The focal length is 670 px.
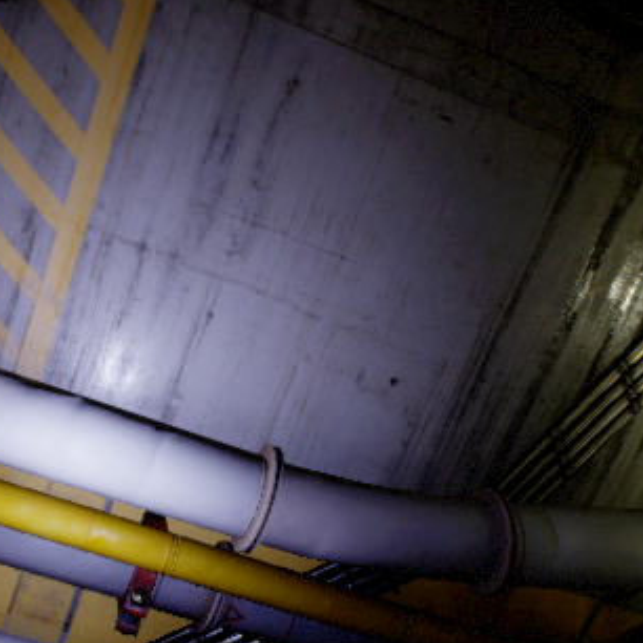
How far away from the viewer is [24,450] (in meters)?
3.25

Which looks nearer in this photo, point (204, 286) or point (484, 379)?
point (204, 286)

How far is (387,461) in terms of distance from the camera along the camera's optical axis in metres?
5.00

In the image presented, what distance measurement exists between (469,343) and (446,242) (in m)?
0.73

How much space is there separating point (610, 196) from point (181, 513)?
3.63m

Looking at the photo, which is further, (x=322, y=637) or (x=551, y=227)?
(x=551, y=227)

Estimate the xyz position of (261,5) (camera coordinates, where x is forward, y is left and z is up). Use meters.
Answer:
(4.53, 0.41, 1.91)

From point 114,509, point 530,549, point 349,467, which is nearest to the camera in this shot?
point 530,549

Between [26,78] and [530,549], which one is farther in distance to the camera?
[26,78]

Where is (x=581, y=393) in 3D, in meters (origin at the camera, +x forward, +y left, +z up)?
(5.28, -1.85, -0.57)

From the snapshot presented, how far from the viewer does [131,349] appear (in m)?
4.51

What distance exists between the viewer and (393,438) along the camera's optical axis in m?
4.99

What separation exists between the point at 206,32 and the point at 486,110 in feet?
6.14

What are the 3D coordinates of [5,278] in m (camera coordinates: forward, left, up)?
(4.29, 2.10, 0.29)

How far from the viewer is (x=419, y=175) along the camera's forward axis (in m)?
4.85

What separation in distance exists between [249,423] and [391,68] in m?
2.48

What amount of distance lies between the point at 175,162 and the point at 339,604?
9.72ft

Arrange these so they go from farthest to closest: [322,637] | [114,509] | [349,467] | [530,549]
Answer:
[349,467]
[114,509]
[322,637]
[530,549]

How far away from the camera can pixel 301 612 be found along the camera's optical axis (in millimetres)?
3824

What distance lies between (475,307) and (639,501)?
2.05 metres

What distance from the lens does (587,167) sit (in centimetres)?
510

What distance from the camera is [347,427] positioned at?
4.91 meters

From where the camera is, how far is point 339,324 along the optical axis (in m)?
4.82
